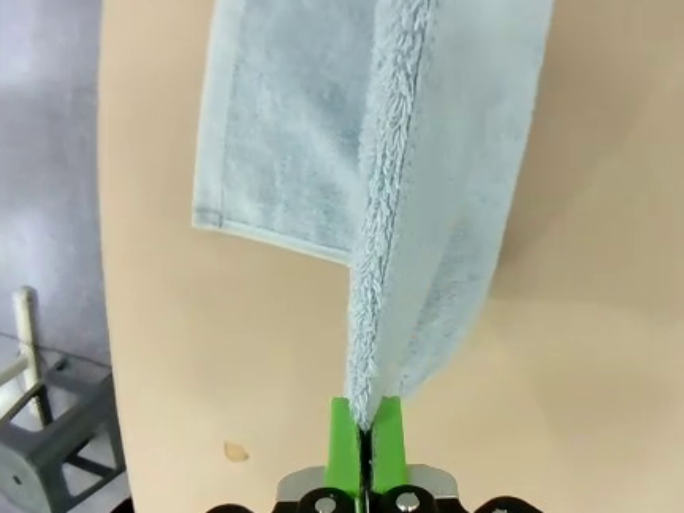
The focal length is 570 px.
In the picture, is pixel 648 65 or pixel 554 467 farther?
pixel 554 467

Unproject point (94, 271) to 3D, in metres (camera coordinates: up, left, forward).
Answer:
(-0.039, 0.723, 1.572)

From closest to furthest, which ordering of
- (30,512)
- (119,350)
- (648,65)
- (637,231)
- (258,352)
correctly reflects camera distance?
(648,65) → (637,231) → (258,352) → (119,350) → (30,512)

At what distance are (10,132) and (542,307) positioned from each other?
173.0 centimetres

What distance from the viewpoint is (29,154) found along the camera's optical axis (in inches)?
60.18

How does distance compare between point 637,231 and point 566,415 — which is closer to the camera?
point 637,231

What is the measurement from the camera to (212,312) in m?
0.344

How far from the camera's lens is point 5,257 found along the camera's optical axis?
1.701 m

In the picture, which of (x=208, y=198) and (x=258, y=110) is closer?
(x=258, y=110)

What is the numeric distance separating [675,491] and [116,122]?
0.404 m

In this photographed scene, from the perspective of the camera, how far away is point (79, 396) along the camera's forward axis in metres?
1.618

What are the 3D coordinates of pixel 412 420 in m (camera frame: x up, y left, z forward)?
(-0.095, -0.040, 0.321)

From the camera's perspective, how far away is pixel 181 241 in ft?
1.102

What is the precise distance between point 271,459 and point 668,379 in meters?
0.253

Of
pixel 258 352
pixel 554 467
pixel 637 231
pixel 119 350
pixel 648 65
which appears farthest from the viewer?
pixel 119 350

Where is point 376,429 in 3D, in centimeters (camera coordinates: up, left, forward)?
(-4.1, -0.8, 13.2)

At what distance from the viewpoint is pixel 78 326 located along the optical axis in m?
1.669

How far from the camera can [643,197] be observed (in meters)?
0.244

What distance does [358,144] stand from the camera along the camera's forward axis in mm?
279

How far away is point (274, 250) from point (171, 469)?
207mm

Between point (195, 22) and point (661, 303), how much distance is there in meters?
0.285

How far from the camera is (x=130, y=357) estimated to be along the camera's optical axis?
38.0 centimetres

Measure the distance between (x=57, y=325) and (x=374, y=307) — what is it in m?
1.830
